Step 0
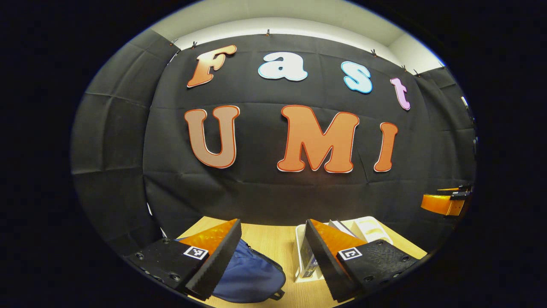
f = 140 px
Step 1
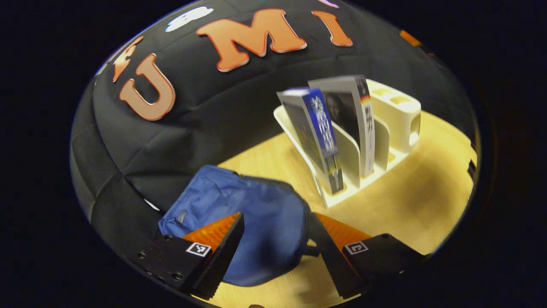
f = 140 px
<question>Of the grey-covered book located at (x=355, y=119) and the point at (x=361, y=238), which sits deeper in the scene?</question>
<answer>grey-covered book located at (x=355, y=119)</answer>
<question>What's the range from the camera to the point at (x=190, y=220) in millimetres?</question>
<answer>285</answer>
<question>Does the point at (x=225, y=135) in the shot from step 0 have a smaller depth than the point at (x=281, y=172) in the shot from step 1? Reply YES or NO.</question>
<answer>NO</answer>
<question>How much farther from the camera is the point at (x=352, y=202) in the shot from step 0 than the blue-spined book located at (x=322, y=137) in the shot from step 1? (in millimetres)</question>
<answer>447</answer>
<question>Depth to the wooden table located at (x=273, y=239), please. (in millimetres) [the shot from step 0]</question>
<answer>592</answer>
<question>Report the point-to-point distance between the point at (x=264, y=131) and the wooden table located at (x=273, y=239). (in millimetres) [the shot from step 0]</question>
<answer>617</answer>
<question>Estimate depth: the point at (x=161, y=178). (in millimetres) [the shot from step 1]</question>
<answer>604</answer>
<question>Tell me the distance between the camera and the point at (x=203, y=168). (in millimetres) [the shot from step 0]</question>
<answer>646</answer>
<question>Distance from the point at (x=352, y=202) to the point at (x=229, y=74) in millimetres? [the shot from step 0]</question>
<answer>1057</answer>
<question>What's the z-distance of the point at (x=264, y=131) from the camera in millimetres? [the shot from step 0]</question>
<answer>591</answer>
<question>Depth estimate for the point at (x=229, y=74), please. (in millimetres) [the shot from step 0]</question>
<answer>570</answer>
